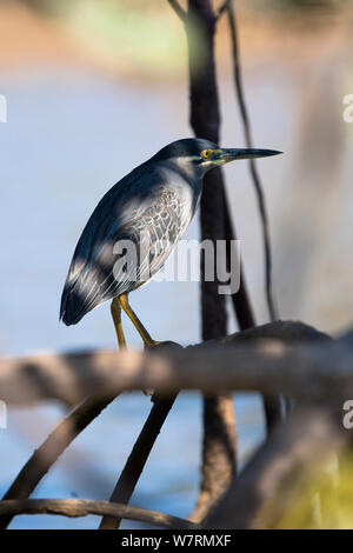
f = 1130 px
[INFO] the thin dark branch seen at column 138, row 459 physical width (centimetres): 1.8
